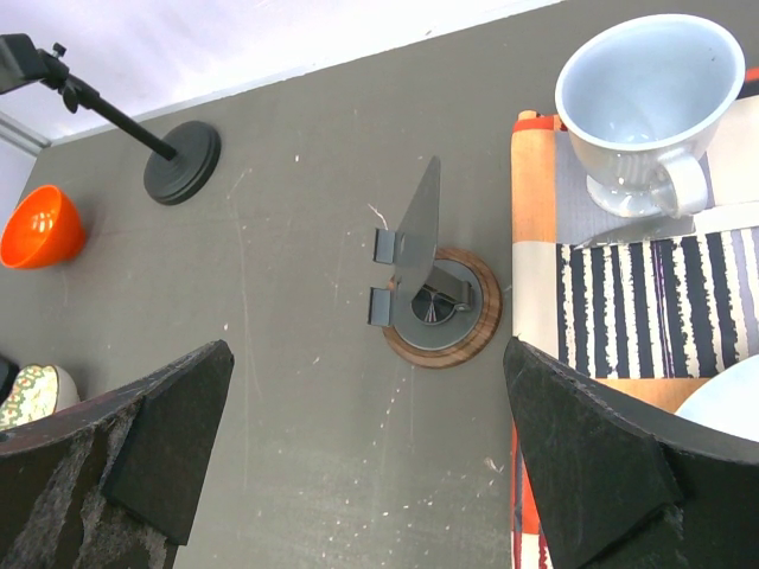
How far in the gripper's pointing direction does the mug at (644, 94) lie beyond the fingertips?
a) 8 inches b) 13 inches c) 37 inches d) 22 inches
Answer: a
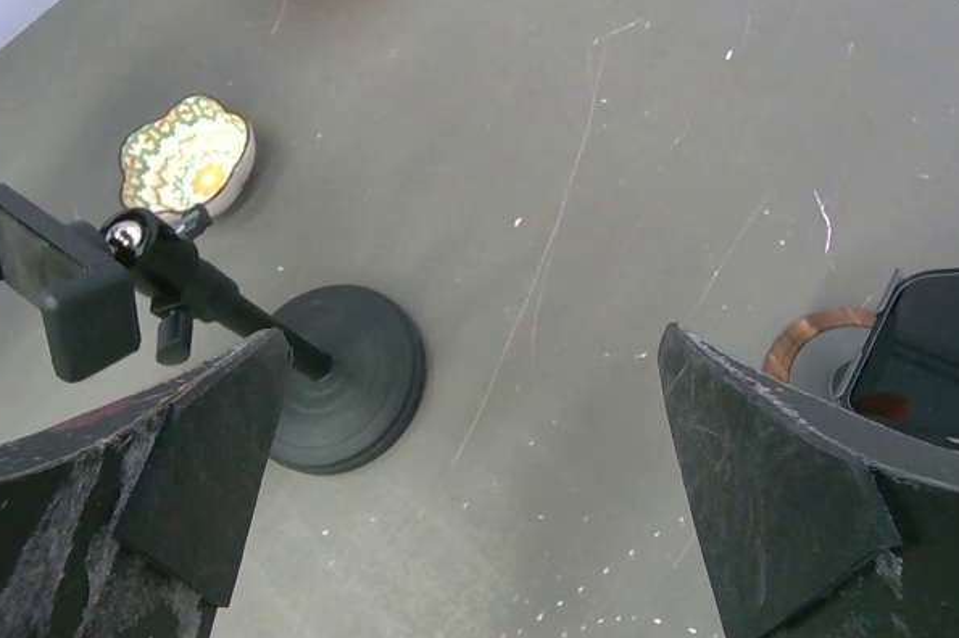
How far in the gripper's pointing direction does the patterned bowl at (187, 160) lie beyond the fingertips?
a) 11 inches b) 21 inches c) 5 inches
Answer: a
